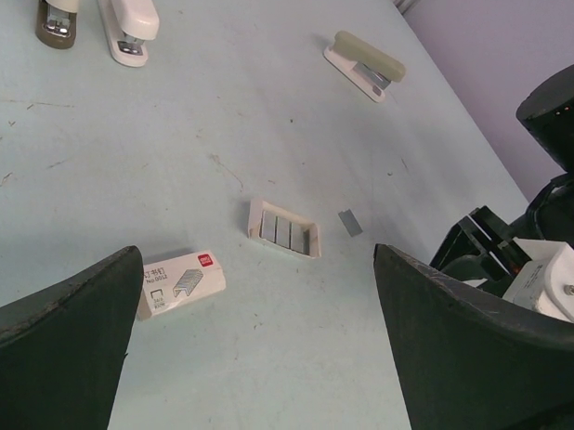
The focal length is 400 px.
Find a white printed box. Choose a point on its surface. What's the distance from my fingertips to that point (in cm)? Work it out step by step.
Where the fingertips would meet: at (257, 256), depth: about 14.9 cm
White printed box: at (185, 279), depth: about 24.2 cm
Ahead = object depth - fingertip depth = 24.2 - 14.9 = 9.3 cm
Right of the fingertips: about -4.5 cm
Down from the fingertips: about 2.5 cm
Distance = sqrt(ahead^2 + right^2 + down^2) = sqrt(9.3^2 + (-4.5)^2 + 2.5^2) = 10.6 cm
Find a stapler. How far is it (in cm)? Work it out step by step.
Location: (368, 67)
Edges: (335, 36), (390, 84)
Span in pixels = sqrt((390 - 335)^2 + (84 - 36)^2) = 73 px
Physical span: about 10.1 cm
Depth = focal length * physical span / span in pixels = 400 * 10.1 / 73 = 55.3 cm
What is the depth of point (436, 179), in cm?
53.5
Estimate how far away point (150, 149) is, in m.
0.303
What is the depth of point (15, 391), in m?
0.073
